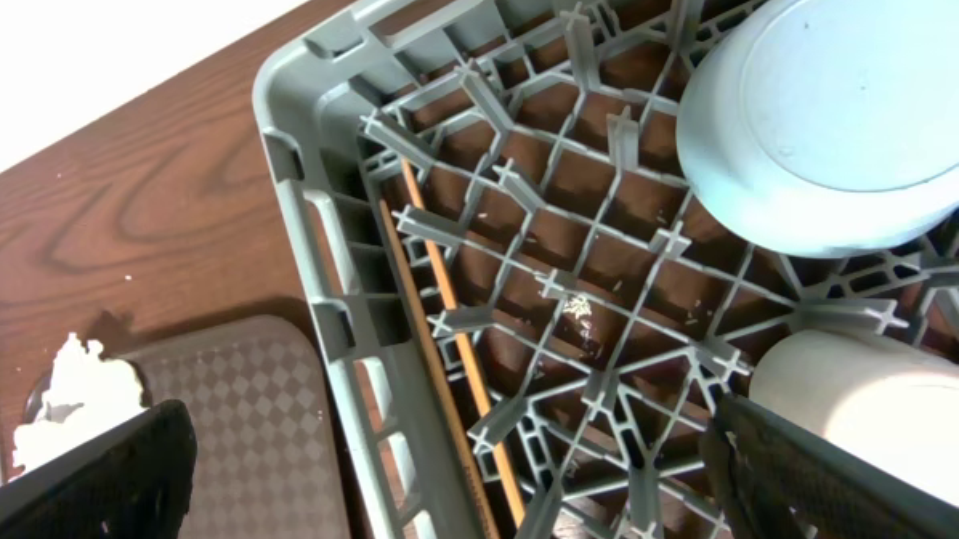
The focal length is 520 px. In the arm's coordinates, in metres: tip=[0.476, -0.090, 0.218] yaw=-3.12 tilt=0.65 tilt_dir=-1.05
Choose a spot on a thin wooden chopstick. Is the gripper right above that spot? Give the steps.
Thin wooden chopstick: pixel (512, 488)
Spot straight below the gripper: (570, 361)
Offset right in the picture ≈ -0.033 m
Offset up in the picture ≈ -0.070 m
Picture right, in the arm's axes = (cos(yaw), sin(yaw)) = (cos(-3.12), sin(-3.12)) = (-1.000, -0.022)
Picture up, in the arm's axes = (-sin(yaw), cos(yaw)) = (0.022, -1.000)
Move = offset right · picture right + offset up · picture up = -0.033 · (-1.000, -0.022) + (-0.070) · (0.022, -1.000) = (0.031, 0.071) m
New position = tip + move = (0.476, -0.090) + (0.031, 0.071) = (0.507, -0.019) m
Distance to move = √(0.031² + 0.071²) = 0.077 m
Lined up (within 0.02 m)? 0.077 ≥ 0.02, so no
